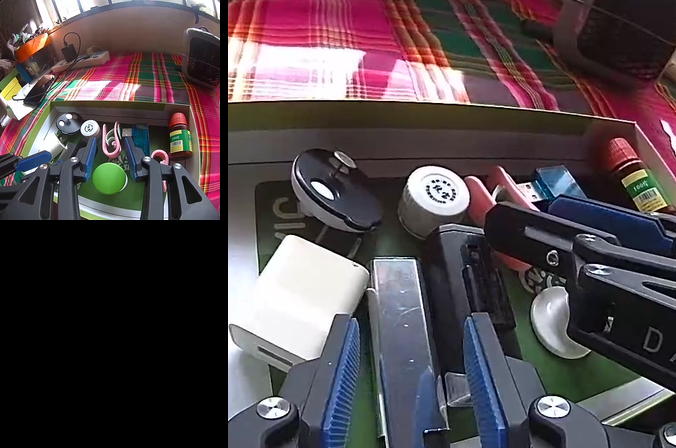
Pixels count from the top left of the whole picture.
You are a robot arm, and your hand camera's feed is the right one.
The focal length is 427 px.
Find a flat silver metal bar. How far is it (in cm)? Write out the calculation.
Location: (404, 356)
Edge pixels: (374, 366), (436, 360)
Apparent size = sqrt((436 - 374)^2 + (366 - 360)^2) = 62 px
Physical size ≈ 2.0 cm
Distance = focal length * physical size / apparent size = 427 * 2.0 / 62 = 13.8 cm
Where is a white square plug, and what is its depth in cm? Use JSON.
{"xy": [305, 300], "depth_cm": 12.9}
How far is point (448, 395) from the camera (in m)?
0.130
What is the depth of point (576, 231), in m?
0.133
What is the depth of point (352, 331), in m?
0.112
